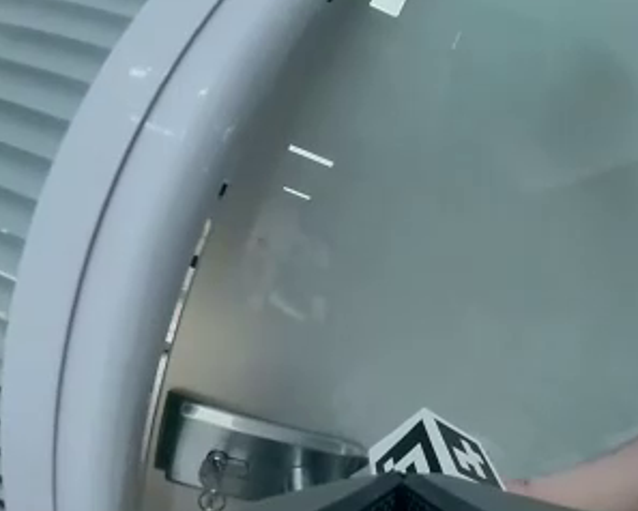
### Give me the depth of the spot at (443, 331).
22.9 centimeters

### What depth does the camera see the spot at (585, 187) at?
25.6 centimeters

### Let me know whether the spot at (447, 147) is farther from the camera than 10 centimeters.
yep

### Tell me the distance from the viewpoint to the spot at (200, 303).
20.7 centimeters

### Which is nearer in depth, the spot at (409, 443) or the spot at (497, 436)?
the spot at (409, 443)

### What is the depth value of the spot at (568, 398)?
24.8 centimeters

